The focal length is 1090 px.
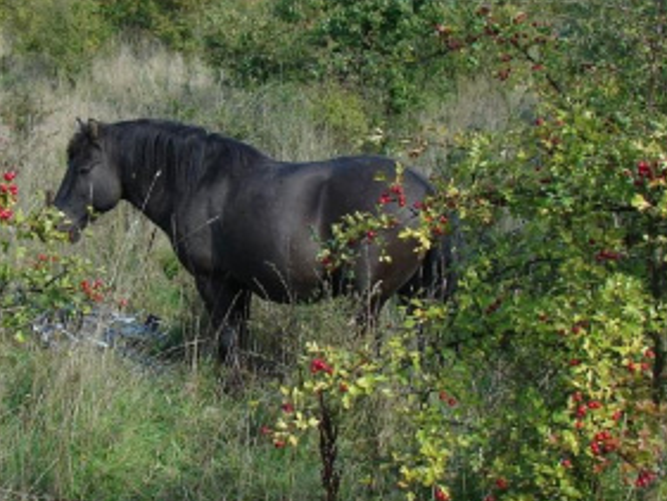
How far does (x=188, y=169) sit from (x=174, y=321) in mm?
1146

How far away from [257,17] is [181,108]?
1854mm

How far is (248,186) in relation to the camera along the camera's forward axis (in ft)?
20.7

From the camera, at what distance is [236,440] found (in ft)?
15.8

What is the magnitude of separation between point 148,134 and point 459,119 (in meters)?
6.98

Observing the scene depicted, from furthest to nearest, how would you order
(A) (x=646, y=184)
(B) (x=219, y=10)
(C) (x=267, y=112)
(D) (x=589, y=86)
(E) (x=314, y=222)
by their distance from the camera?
(B) (x=219, y=10)
(C) (x=267, y=112)
(E) (x=314, y=222)
(D) (x=589, y=86)
(A) (x=646, y=184)

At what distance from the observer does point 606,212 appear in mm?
2689

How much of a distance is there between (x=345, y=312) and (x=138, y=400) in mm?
1401

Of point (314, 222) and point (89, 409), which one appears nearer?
point (89, 409)

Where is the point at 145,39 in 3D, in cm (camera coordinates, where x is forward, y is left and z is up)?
(1768, 308, 347)

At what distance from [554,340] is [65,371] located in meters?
3.16

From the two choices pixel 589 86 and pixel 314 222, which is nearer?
pixel 589 86

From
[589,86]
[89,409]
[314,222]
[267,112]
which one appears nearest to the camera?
[589,86]

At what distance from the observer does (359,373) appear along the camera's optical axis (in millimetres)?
2723

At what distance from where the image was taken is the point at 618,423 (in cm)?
268

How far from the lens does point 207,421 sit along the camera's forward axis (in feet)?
17.6

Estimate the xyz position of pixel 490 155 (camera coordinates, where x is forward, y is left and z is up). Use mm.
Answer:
(2803, -391, 240)

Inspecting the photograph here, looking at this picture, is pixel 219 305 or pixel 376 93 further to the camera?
pixel 376 93

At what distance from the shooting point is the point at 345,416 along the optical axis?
466 centimetres

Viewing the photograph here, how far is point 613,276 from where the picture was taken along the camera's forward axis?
2565 mm

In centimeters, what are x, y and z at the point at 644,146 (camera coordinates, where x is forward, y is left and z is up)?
(250, -68, 23)

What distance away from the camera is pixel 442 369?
9.33 feet

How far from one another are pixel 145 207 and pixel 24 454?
2.33 m
